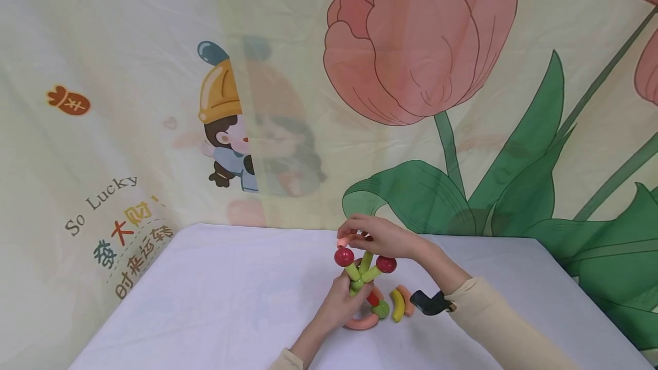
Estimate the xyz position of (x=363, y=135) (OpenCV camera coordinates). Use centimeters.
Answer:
(6.7, -11.2, 49.2)

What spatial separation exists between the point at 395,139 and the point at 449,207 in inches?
10.72

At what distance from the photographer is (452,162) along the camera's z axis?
53.6cm

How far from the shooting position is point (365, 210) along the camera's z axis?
2.067 feet

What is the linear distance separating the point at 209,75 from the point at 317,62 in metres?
0.202

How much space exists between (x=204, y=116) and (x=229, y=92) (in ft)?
0.258

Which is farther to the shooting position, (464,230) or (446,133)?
(464,230)

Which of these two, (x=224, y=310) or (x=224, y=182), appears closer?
(x=224, y=310)

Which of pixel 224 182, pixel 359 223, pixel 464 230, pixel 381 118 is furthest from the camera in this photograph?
pixel 464 230

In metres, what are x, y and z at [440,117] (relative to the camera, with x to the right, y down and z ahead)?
(0.214, -0.147, 0.470)

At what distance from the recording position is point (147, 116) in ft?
1.586

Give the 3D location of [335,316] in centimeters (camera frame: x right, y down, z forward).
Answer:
(0.9, 23.9, 39.6)

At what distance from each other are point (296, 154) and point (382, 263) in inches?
11.68

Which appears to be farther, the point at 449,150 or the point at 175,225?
the point at 175,225

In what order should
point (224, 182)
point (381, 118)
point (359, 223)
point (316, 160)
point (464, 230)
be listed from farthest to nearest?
point (464, 230) → point (224, 182) → point (316, 160) → point (381, 118) → point (359, 223)

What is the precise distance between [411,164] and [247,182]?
15.46 inches

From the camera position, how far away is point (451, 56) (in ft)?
1.322

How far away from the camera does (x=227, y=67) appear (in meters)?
0.432

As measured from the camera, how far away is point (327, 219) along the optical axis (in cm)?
66.7

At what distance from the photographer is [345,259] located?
411mm

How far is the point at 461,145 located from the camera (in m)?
0.511

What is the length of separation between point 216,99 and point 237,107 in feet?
0.129

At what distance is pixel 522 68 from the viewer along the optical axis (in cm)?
41.6
